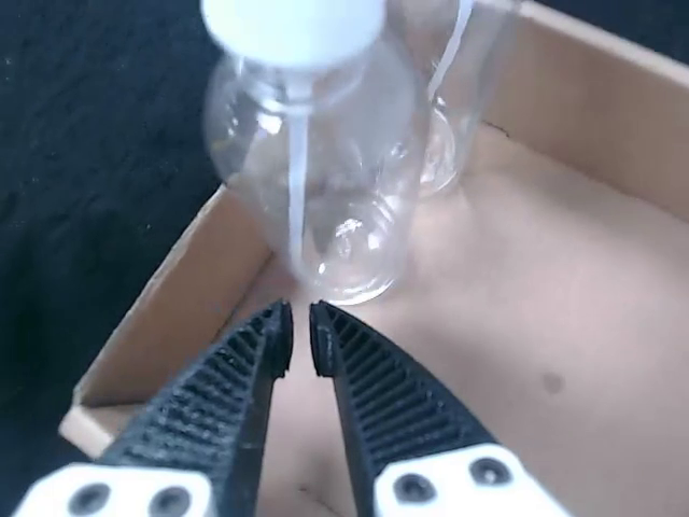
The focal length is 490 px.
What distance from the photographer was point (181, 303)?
13.6cm

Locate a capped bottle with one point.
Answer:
(324,183)

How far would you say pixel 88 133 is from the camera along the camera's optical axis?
7.49 inches

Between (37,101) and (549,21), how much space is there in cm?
18.8

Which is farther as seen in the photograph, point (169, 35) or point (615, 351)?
point (169, 35)

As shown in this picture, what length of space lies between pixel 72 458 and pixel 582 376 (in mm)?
164

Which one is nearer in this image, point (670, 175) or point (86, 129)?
point (670, 175)

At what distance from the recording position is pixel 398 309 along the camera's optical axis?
16.1 cm

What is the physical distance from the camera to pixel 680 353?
15.0 centimetres

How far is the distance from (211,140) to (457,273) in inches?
3.90

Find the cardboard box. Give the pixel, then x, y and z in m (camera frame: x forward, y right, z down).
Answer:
(603, 120), at (0.138, 0.075, -0.037)

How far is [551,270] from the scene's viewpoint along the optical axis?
16.0 cm

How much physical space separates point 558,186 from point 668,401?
2.91 inches

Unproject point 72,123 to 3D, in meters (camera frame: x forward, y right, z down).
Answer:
(0.192, -0.104, -0.050)

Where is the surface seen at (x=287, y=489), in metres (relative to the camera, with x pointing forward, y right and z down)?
(0.149, -0.015, 0.072)

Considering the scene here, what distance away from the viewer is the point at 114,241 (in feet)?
0.582

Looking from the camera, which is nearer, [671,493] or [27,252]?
[671,493]

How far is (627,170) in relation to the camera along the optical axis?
0.499ft

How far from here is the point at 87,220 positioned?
0.592 feet
